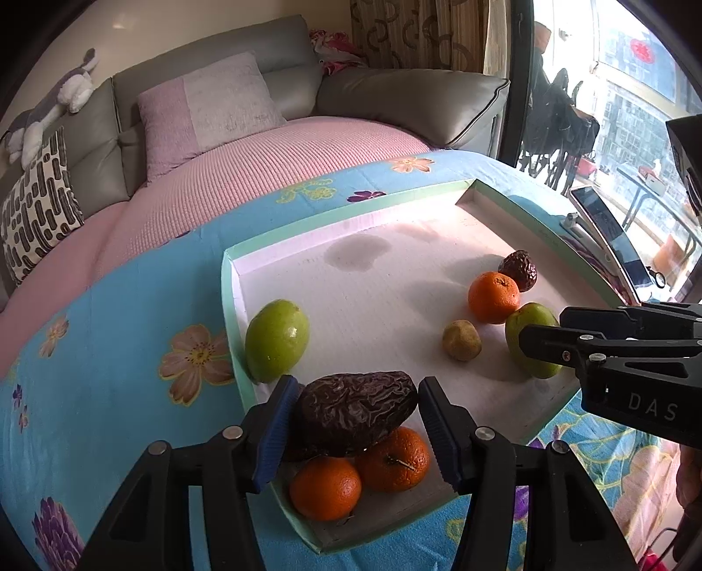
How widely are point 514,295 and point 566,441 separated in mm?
111

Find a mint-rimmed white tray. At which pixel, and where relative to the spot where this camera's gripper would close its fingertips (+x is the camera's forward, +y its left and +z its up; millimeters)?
[233,281], offset (79, 103, 59)

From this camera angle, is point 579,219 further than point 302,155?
No

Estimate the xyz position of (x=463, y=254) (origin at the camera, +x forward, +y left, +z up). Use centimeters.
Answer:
(23.3, -10.0, 5.1)

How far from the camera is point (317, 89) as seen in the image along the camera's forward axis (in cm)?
72.3

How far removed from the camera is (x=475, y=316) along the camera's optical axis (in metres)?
0.181

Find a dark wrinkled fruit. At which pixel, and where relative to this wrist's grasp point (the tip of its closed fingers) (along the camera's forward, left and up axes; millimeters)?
[354, 410], offset (-30, 0, -4)

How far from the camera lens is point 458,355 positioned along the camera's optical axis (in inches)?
6.25

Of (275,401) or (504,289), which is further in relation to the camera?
(504,289)

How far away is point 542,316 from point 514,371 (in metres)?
0.044

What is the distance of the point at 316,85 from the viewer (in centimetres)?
71.7

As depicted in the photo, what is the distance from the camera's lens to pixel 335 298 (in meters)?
0.207

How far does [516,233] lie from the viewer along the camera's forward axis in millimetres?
250

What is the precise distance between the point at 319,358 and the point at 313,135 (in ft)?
1.669

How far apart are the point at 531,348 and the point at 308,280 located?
17.3cm

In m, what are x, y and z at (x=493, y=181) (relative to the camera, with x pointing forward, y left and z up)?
(0.338, -0.209, 0.196)

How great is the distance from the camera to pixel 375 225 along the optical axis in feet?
0.864

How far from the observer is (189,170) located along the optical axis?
1.494ft

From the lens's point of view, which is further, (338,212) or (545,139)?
(545,139)
